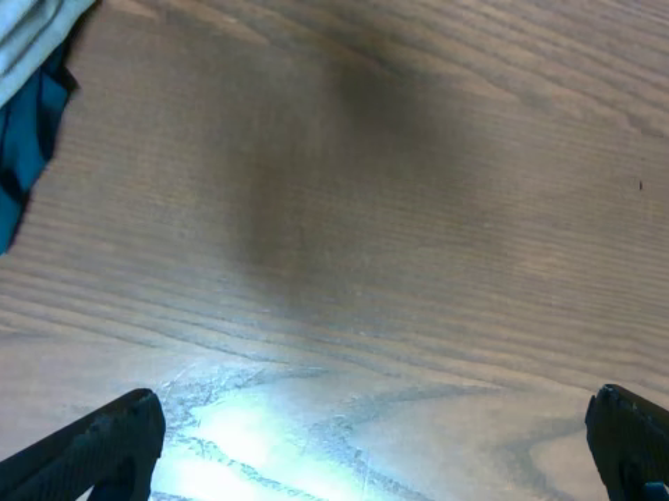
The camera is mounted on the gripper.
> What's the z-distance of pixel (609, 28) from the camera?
29.6 cm.
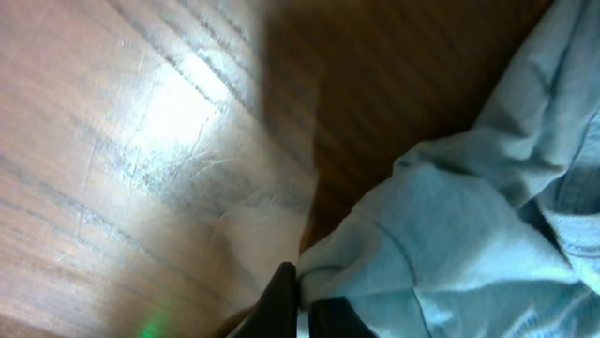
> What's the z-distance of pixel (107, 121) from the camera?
10.4 cm.
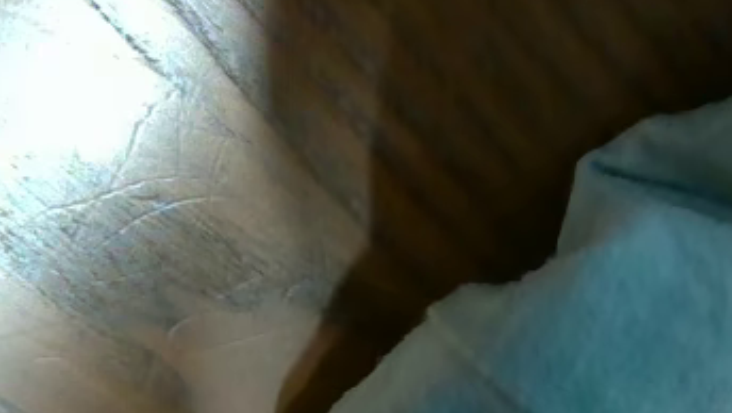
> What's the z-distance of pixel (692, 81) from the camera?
11.0 cm.
